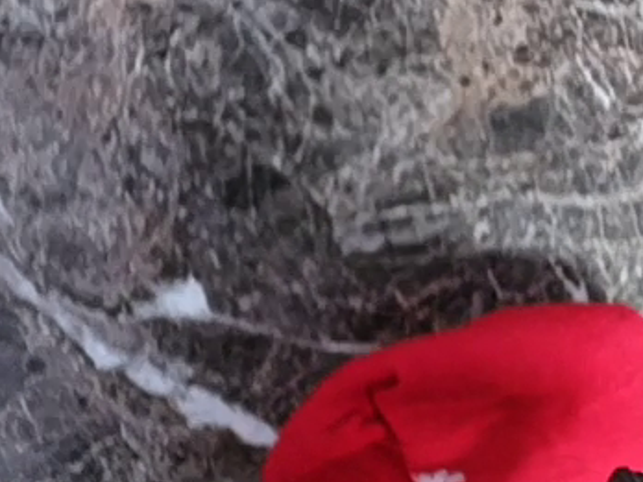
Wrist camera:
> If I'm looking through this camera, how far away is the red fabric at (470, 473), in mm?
106 mm
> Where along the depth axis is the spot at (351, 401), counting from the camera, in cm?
10.0 cm
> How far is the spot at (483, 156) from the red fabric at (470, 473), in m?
0.056 m
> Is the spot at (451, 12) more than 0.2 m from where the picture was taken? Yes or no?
no
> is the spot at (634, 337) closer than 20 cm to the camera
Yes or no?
yes
